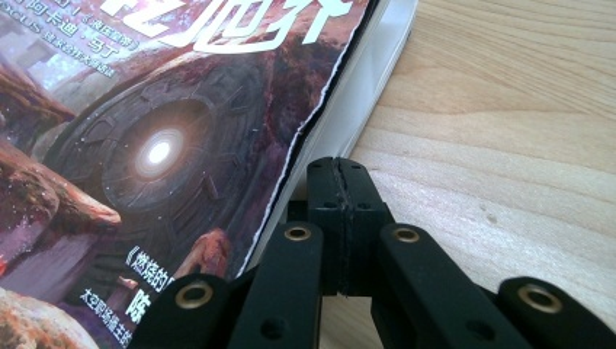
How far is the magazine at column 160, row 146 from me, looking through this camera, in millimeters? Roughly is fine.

106

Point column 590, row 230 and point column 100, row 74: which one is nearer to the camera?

point column 590, row 230

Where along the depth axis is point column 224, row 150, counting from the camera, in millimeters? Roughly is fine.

98

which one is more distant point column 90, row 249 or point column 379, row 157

point column 379, row 157

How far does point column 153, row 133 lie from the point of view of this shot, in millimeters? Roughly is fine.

111

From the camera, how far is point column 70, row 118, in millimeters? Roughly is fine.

126

